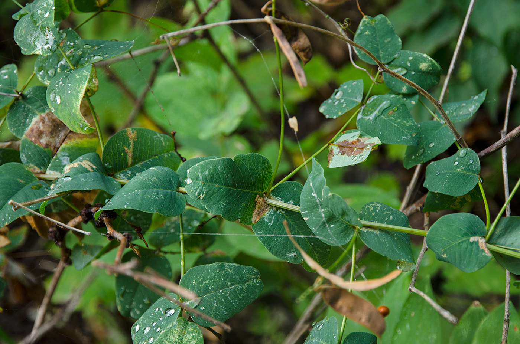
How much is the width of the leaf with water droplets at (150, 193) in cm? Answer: ~2.5 centimetres
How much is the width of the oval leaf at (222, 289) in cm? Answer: ~3.4 centimetres
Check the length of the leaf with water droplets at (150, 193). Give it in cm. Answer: ~4.9 centimetres
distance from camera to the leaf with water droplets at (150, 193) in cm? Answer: ~20.9 centimetres
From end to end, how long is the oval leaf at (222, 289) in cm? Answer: ~4.9 centimetres
